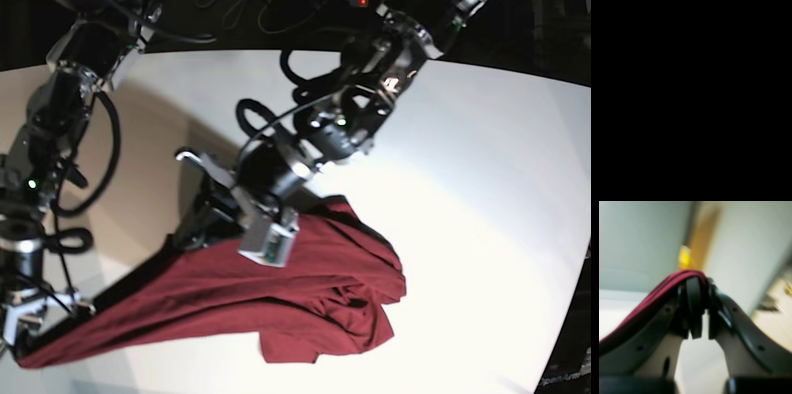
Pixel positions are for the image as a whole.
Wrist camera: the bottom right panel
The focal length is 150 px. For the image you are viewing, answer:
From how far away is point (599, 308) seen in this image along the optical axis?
0.536 meters

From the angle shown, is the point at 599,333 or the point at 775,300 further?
the point at 775,300

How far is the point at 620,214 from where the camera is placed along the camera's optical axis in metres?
0.485

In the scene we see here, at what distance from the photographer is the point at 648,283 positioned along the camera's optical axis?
2.129 feet

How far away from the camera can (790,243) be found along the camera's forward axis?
0.255 meters

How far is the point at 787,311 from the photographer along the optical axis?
810mm

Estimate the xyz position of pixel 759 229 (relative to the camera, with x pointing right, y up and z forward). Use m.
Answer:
(0.139, 0.147, 0.310)

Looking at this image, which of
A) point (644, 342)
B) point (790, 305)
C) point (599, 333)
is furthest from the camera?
point (790, 305)

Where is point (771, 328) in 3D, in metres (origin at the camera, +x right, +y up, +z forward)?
(0.347, -0.142, 0.650)

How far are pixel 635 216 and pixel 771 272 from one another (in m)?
0.463

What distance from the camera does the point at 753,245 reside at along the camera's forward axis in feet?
1.070

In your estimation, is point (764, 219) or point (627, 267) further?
point (627, 267)

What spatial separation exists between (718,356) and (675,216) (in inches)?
19.69

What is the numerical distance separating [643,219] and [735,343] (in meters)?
0.557

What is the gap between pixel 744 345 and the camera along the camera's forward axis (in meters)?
0.059

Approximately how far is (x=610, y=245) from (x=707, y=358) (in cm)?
50.9

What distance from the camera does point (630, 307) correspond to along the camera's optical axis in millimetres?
574

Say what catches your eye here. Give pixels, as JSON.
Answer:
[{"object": "folded hem", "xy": [656, 294]}]
